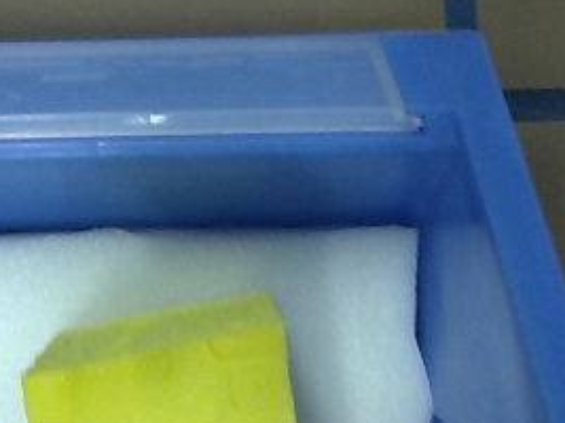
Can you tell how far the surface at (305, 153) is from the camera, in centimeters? 24.3 cm
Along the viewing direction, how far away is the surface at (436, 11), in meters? 0.309 m
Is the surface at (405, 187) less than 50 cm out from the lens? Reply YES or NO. YES
